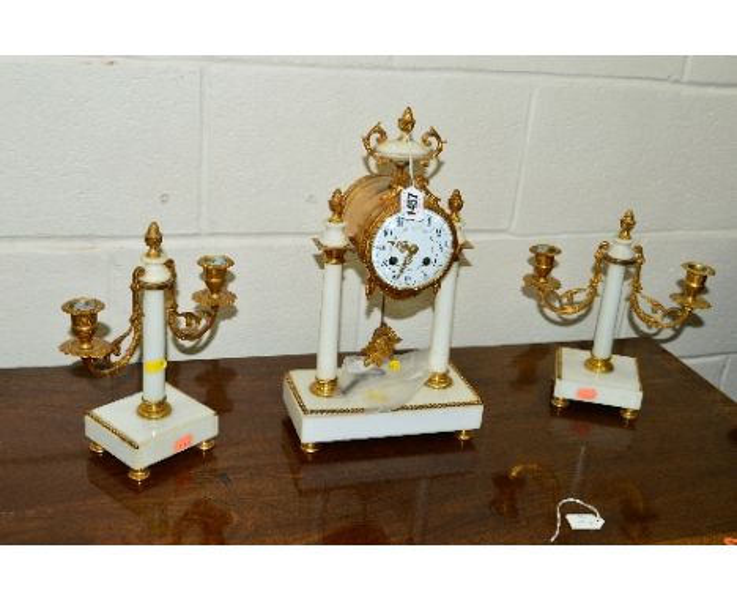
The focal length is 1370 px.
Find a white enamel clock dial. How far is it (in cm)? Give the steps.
Pixel: (413, 251)
Endpoints: (375, 271), (451, 229)
Apparent span = sqrt((451 - 375)**2 + (271 - 229)**2) = 87 px
Physical span ~ 8.9 cm
Distance from the camera = focal length * physical span / apparent span = 1370 * 8.9 / 87 = 140.1 cm
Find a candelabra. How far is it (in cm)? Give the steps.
Pixel: (145, 330)
Endpoints: (133, 478), (158, 226)
Apparent span = sqrt((158 - 133)**2 + (478 - 226)**2) = 253 px
Physical span ~ 25.4 cm
Distance from the camera = focal length * physical span / apparent span = 1370 * 25.4 / 253 = 137.5 cm
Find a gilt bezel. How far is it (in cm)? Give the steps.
Pixel: (372, 237)
Endpoints: (369, 295), (435, 196)
Apparent span = sqrt((435 - 369)**2 + (295 - 196)**2) = 119 px
Physical span ~ 12.2 cm
Distance from the camera = focal length * physical span / apparent span = 1370 * 12.2 / 119 = 140.5 cm
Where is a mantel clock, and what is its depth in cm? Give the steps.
Pixel: (397, 274)
Endpoints: (372, 435), (410, 111)
Apparent span = sqrt((410 - 372)**2 + (435 - 111)**2) = 326 px
Physical span ~ 33.8 cm
Distance from the camera = focal length * physical span / apparent span = 1370 * 33.8 / 326 = 142.0 cm
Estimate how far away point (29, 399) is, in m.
1.481
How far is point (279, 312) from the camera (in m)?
1.648
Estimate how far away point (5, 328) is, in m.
1.558
